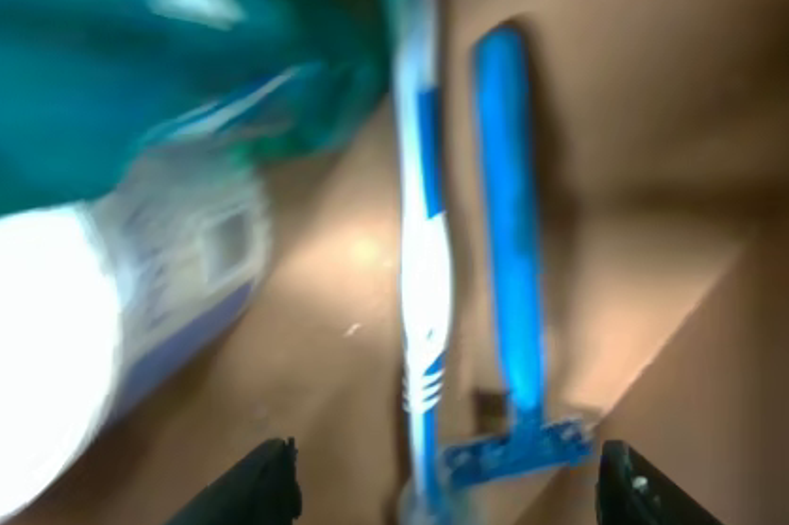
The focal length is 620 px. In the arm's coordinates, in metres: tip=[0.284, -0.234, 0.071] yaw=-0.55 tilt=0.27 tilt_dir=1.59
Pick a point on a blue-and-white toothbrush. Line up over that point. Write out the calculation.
Blue-and-white toothbrush: pixel (421, 270)
Where the gripper would land: (488, 312)
Offset right in the image ≈ -0.017 m
Offset up in the image ≈ 0.012 m
Image right, in the arm's axes = (cos(yaw), sin(yaw)) = (cos(-0.55), sin(-0.55)) = (0.853, -0.523)
Image up, in the arm's axes = (-sin(yaw), cos(yaw)) = (0.523, 0.853)
Move = offset right × image right + offset up × image up = -0.017 × (0.853, -0.523) + 0.012 × (0.523, 0.853) = (-0.008, 0.019) m
New position = tip + move = (0.284, -0.234) + (-0.008, 0.019) = (0.276, -0.215) m
Length of the move = √((-0.008)² + 0.019²) = 0.021 m
Lined up to begin with (within 0.02 m)? 0.021 ≥ 0.02, so no
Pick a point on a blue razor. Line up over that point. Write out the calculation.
Blue razor: pixel (506, 310)
Where the gripper would land: (488, 312)
Offset right in the image ≈ 0.006 m
Offset up in the image ≈ 0.002 m
Image right, in the arm's axes = (cos(yaw), sin(yaw)) = (cos(-0.55), sin(-0.55)) = (0.853, -0.523)
Image up, in the arm's axes = (-sin(yaw), cos(yaw)) = (0.523, 0.853)
Move = offset right × image right + offset up × image up = 0.006 × (0.853, -0.523) + 0.002 × (0.523, 0.853) = (0.006, -0.001) m
New position = tip + move = (0.284, -0.234) + (0.006, -0.001) = (0.290, -0.235) m
Length of the move = √(0.006² + (-0.001)²) = 0.006 m
Lined up to begin with (within 0.02 m)? 0.006 < 0.02, so yes
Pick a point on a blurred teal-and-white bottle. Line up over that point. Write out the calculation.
Blurred teal-and-white bottle: pixel (55, 270)
Where the gripper would land: (488, 312)
Offset right in the image ≈ -0.061 m
Offset up in the image ≈ 0.029 m
Image right, in the arm's axes = (cos(yaw), sin(yaw)) = (cos(-0.55), sin(-0.55)) = (0.853, -0.523)
Image up, in the arm's axes = (-sin(yaw), cos(yaw)) = (0.523, 0.853)
Move = offset right × image right + offset up × image up = -0.061 × (0.853, -0.523) + 0.029 × (0.523, 0.853) = (-0.037, 0.057) m
New position = tip + move = (0.284, -0.234) + (-0.037, 0.057) = (0.247, -0.177) m
Length of the move = √((-0.037)² + 0.057²) = 0.068 m
Lined up to begin with (within 0.02 m)? 0.068 ≥ 0.02, so no
